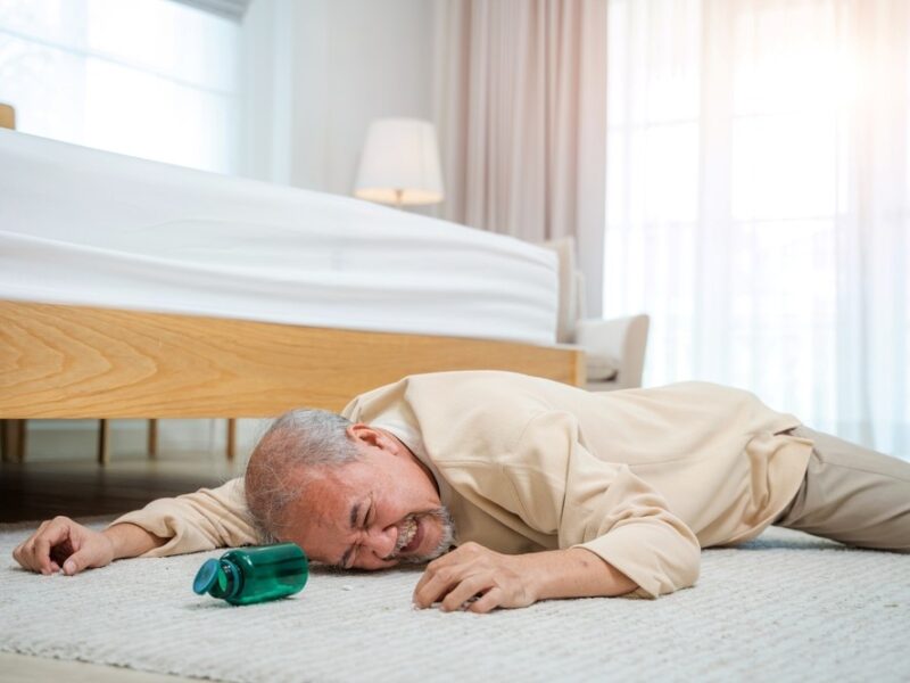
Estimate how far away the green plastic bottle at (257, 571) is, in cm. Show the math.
Edge pixels: (192, 585), (309, 568)
Physical size ≈ 11.8 cm
Apparent size = √((309 - 192)² + (585 - 568)²) = 118 px
Focal length ≈ 1160 px
Depth = focal length × physical size / apparent size = 1160 × 11.8 / 118 = 116.0 cm
